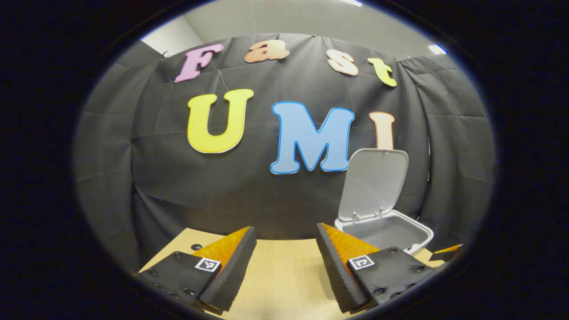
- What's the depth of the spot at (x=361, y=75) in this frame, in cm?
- About 56.6 cm
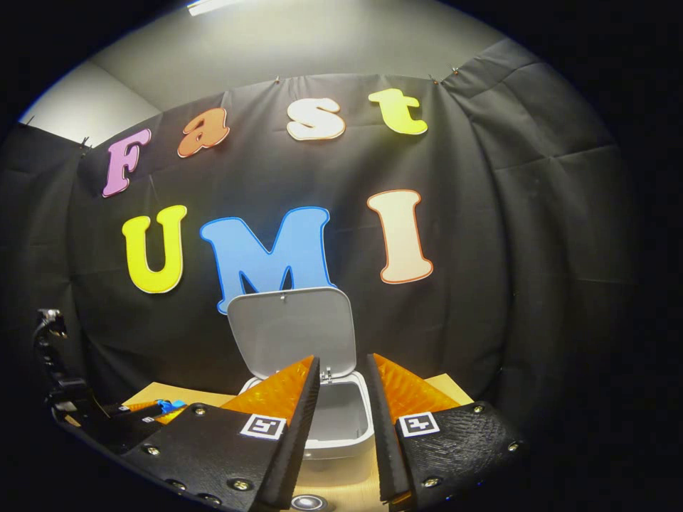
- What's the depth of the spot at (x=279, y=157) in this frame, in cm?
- About 56.5 cm
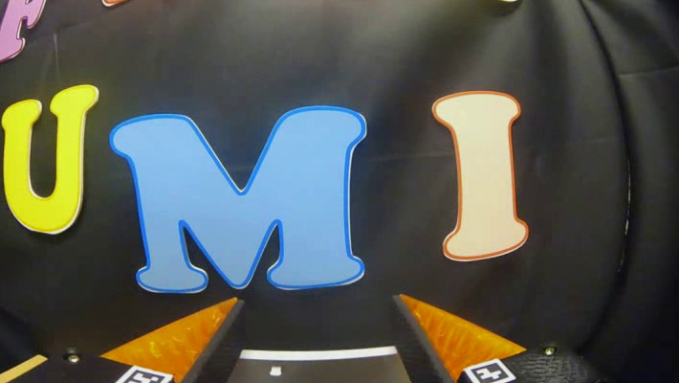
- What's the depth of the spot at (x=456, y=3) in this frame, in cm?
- About 37.3 cm
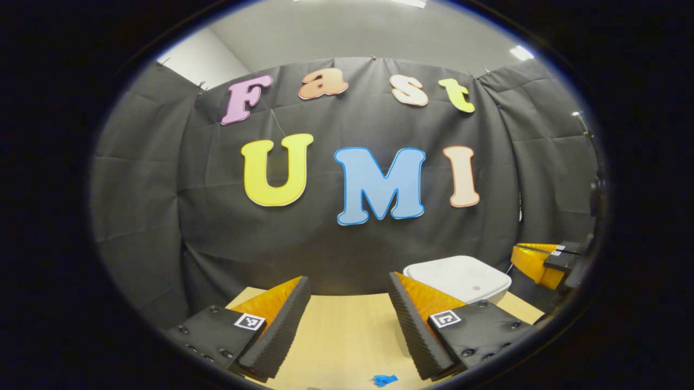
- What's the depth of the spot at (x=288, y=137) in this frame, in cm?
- About 52.1 cm
